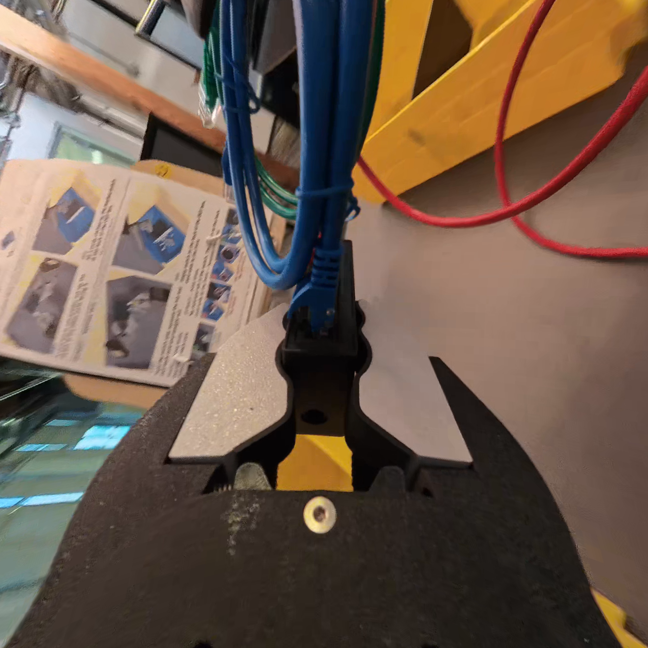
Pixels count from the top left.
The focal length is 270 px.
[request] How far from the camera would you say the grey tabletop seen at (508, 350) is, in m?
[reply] Approximately 0.226 meters
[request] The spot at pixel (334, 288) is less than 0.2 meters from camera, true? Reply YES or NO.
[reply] YES
